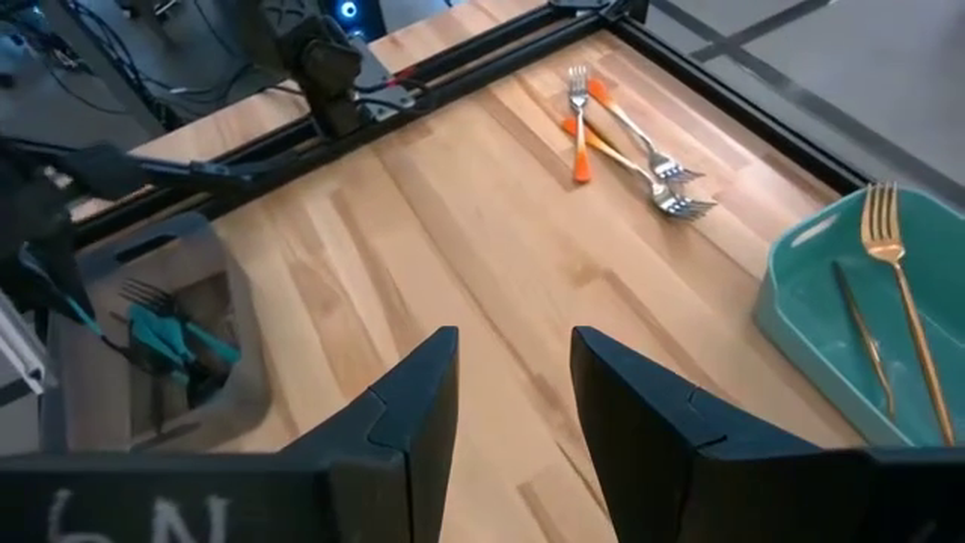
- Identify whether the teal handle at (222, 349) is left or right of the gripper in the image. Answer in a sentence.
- The teal handle at (222, 349) is positioned to the gripper's left.
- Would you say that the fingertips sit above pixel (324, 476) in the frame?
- Yes.
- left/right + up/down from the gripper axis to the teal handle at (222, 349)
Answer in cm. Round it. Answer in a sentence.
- In the tool frame, pointing the fingers straight at the teal handle at (222, 349) calls for a shift of 25 cm left and 18 cm down.
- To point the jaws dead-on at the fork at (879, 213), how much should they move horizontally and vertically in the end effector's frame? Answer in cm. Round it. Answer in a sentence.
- The alignment correction needed for the fork at (879, 213) in the tool frame is 30 cm right and 4 cm down.
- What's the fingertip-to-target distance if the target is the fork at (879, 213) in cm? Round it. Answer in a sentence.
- The separation between the fingertips and the fork at (879, 213) measures 40 cm.
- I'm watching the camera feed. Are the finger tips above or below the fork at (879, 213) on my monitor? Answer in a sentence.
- The finger tips appear below the fork at (879, 213) in the frame.
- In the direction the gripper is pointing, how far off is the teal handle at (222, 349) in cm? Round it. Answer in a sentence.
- The forward distance from the fingertips along the gripper's axis to the teal handle at (222, 349) is 30 cm.
